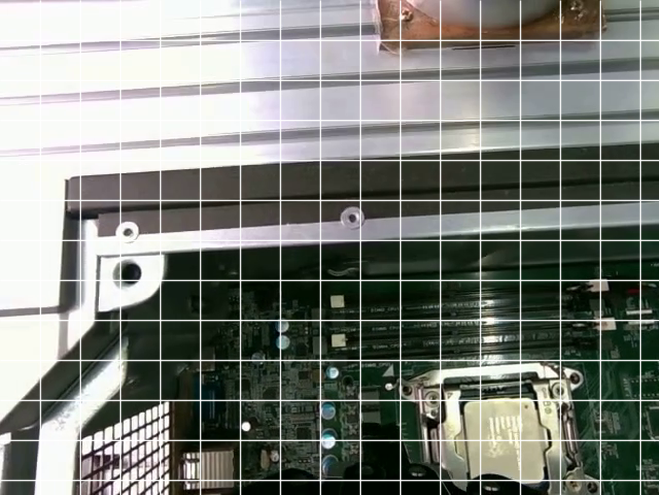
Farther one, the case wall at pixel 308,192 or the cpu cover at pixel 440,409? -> The cpu cover.
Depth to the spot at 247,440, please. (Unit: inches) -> Approx. 8.7 in.
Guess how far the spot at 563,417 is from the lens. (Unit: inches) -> Approx. 8.5 in.
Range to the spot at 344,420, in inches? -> Approx. 8.7 in.
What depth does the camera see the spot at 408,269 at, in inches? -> Approx. 9.1 in.
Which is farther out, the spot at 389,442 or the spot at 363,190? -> The spot at 389,442.
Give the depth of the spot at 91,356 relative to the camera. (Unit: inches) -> Approx. 3.8 in.
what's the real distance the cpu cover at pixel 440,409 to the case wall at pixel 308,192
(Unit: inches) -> Approx. 6.9 in.
